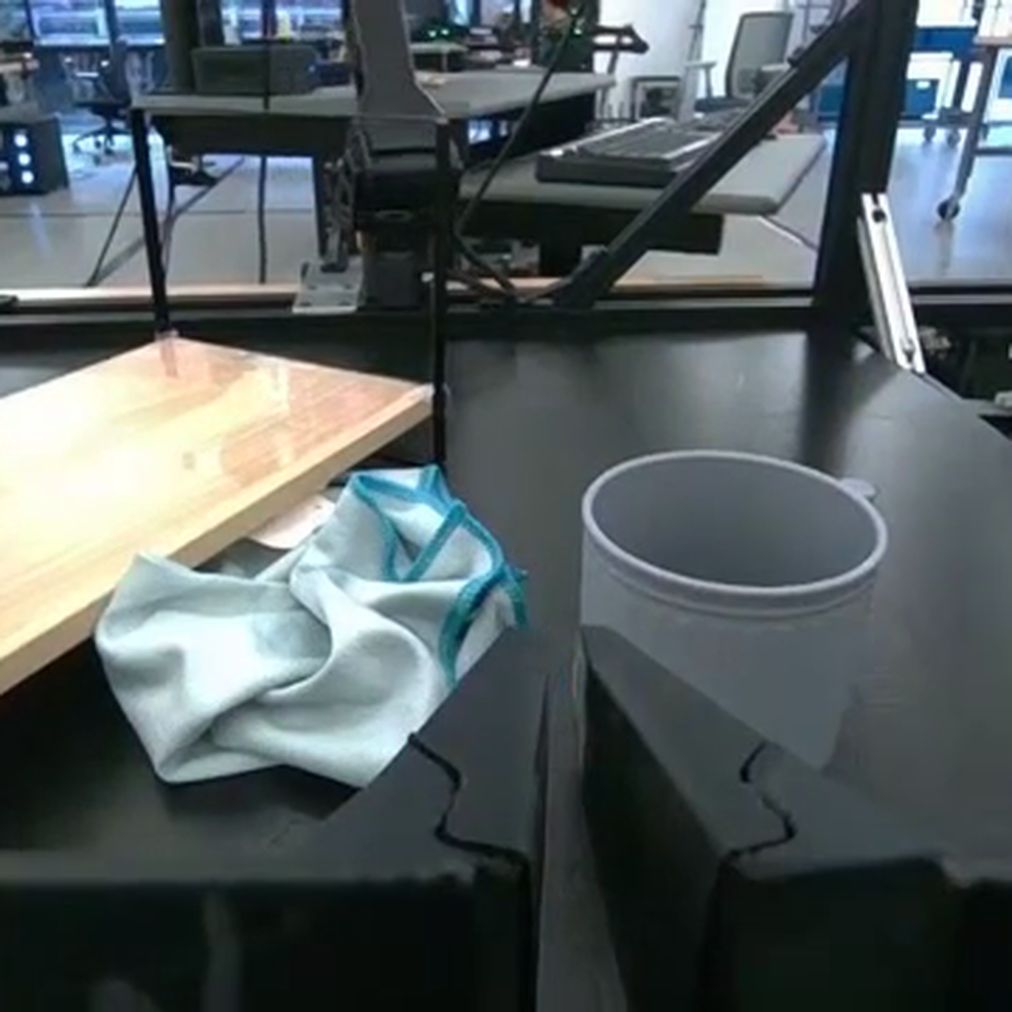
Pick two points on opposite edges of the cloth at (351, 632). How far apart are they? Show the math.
Actual size: about 14.5 cm
Endpoints: (127, 719), (516, 570)
Apparent size = sqrt((516 - 127)^2 + (719 - 570)^2) = 417 px
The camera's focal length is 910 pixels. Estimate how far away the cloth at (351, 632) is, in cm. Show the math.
Distance from the camera = focal length * actual size / apparent size = 910 * 14.5 / 417 = 31.6 cm
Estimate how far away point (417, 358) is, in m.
0.68
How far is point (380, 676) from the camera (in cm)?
29.7
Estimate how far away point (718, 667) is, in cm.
24.3
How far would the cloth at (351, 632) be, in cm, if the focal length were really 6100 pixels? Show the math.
Distance from the camera = focal length * actual size / apparent size = 6100 * 14.5 / 417 = 212.1 cm
